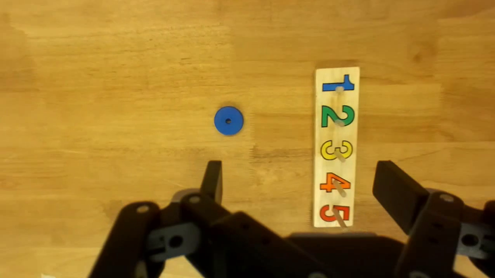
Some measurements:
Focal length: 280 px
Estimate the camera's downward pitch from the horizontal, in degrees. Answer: 78
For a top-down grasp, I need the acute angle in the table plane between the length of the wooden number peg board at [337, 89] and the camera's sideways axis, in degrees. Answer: 88
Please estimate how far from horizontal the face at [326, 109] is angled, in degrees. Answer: 4
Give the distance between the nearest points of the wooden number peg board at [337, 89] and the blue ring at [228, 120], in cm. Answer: 9.4
